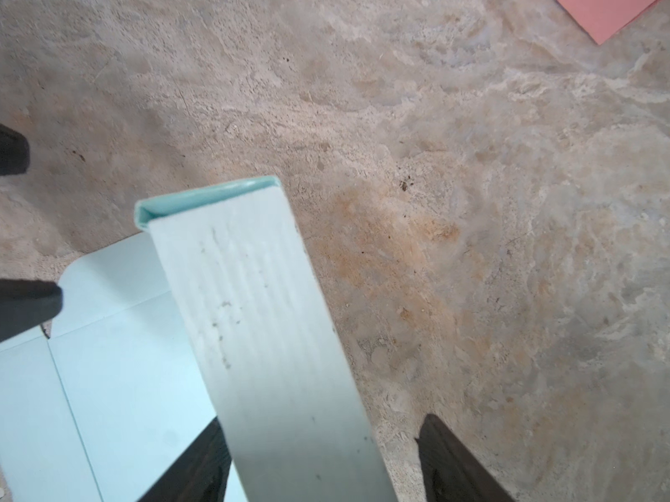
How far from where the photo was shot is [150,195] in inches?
6.94

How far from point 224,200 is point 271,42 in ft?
0.564

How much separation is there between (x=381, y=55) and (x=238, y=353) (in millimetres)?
218

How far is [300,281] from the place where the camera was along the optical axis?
0.269 ft

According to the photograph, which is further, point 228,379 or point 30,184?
point 30,184

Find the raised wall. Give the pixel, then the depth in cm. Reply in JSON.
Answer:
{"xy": [264, 325], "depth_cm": 7.7}

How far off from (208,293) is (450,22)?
0.257 m

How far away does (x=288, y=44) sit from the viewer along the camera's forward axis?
8.01 inches

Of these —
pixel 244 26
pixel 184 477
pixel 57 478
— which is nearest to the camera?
pixel 184 477

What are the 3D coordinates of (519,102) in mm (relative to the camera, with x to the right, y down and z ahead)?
(138, -104, 228)

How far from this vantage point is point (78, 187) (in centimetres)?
17.0

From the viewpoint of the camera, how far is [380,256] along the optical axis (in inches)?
7.71

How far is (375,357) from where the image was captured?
0.187 metres

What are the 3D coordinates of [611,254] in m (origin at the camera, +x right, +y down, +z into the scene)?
(0.208, 0.003, 0.226)

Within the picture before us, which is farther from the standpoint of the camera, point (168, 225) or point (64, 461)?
point (64, 461)

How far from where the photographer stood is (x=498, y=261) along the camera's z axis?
21.0 centimetres

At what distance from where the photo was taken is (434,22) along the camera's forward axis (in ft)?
0.734

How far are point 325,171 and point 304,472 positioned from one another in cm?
16.3
